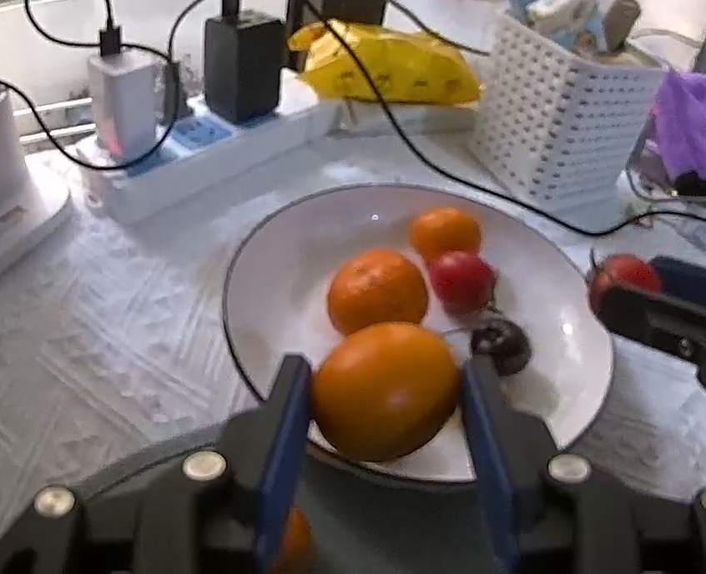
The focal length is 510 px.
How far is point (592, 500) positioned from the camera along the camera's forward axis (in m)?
0.069

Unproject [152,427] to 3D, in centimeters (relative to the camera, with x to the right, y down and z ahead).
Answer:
(-8.2, 5.8, 19.3)

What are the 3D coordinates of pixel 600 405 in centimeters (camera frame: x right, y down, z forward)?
(9.8, 4.9, 18.5)

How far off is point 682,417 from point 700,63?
2.950ft

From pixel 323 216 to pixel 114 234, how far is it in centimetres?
12.0

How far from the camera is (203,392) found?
21.0 centimetres

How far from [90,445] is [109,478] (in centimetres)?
1.9

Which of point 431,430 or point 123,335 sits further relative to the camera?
point 123,335

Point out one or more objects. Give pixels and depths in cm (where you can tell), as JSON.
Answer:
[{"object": "small red fruit", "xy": [462, 281], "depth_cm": 23.4}, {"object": "dark cherry", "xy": [501, 345]}, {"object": "large orange", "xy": [387, 389], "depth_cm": 10.8}, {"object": "red tomato", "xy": [625, 279], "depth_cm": 16.1}, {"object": "white plate", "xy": [537, 249], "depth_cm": 26.4}]

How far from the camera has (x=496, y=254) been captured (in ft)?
0.894

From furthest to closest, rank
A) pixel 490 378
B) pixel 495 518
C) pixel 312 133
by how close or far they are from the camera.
1. pixel 312 133
2. pixel 490 378
3. pixel 495 518

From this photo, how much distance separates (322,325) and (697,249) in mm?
290

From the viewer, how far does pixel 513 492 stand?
7.5cm

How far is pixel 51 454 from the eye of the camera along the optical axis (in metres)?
0.174

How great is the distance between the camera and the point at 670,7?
4.409ft

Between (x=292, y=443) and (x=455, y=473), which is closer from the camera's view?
(x=292, y=443)

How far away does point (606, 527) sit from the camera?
0.208ft

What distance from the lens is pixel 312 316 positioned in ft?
0.783
